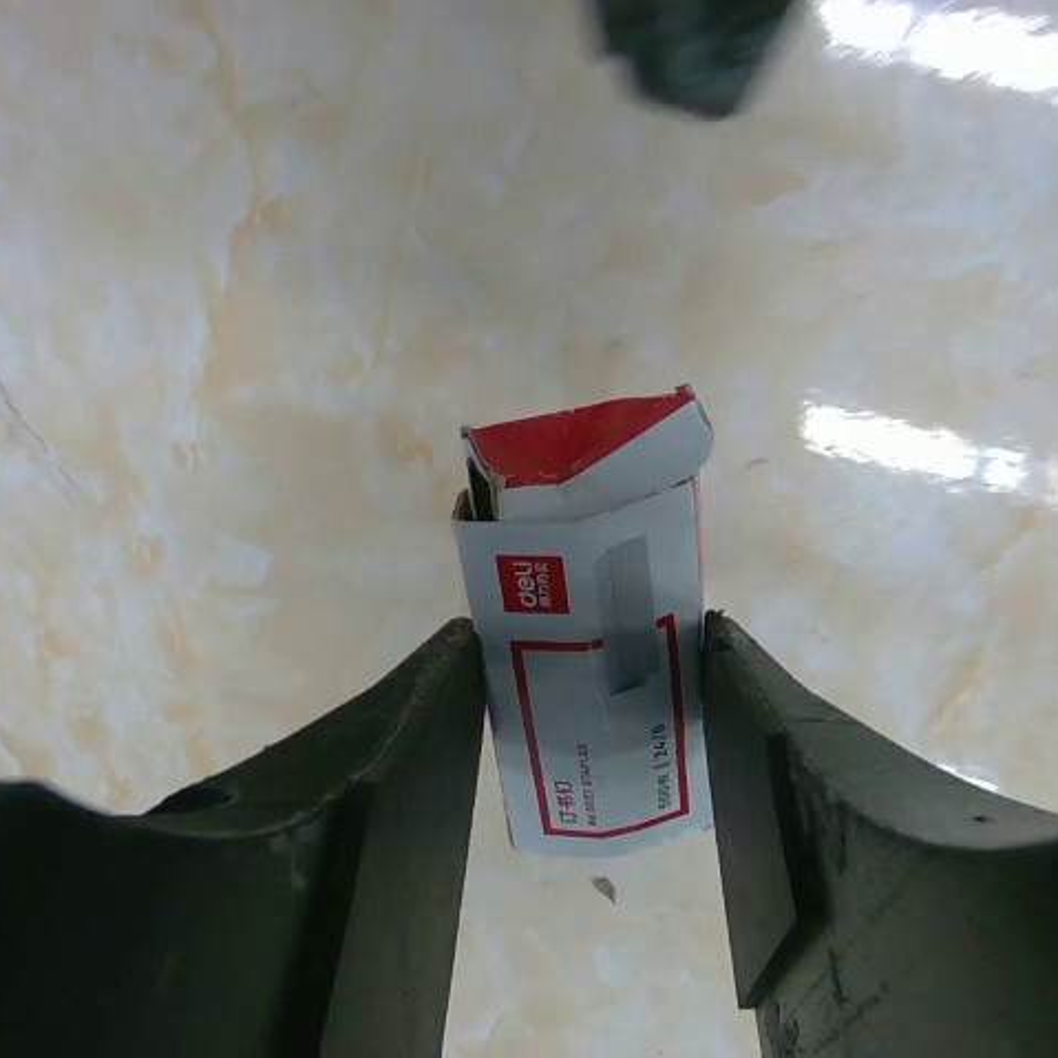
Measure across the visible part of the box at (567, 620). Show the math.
Real size ≈ 3.5 cm
Edges: (475, 620), (700, 622)
Apparent size = √((700 − 475)² + (622 − 620)²) = 225 px
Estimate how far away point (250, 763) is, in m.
0.088
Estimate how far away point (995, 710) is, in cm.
20.6
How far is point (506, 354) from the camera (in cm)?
20.0
